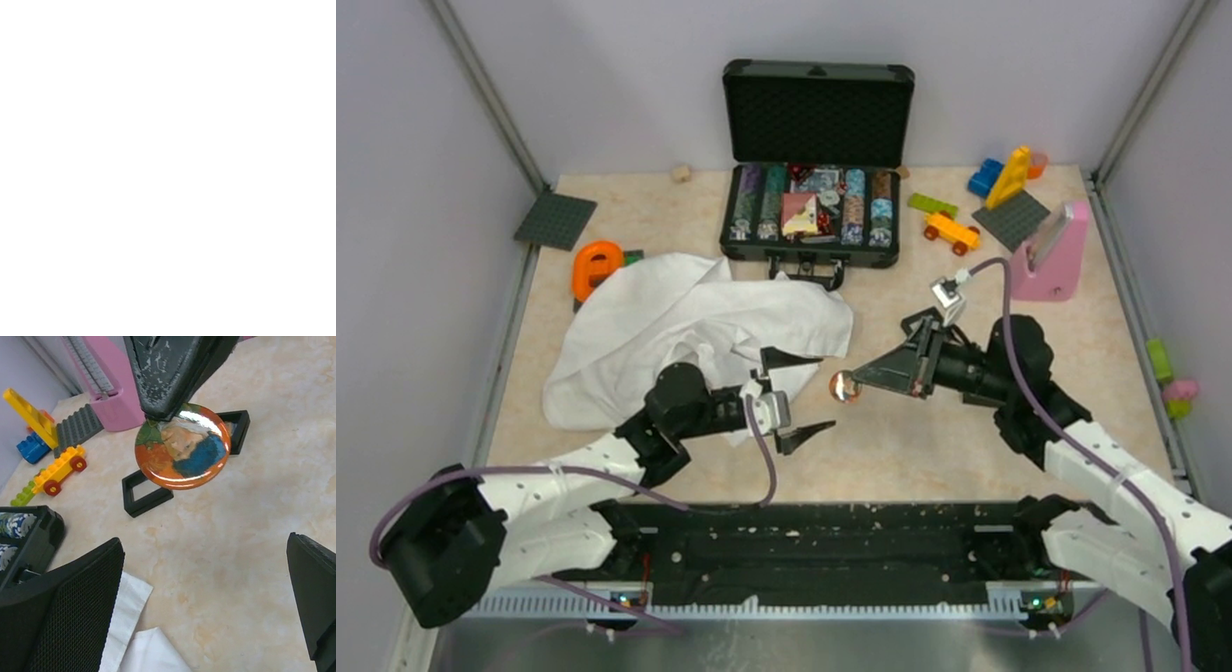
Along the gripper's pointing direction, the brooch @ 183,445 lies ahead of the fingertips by 1.0 in.
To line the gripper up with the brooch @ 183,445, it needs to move 0.4 in left.
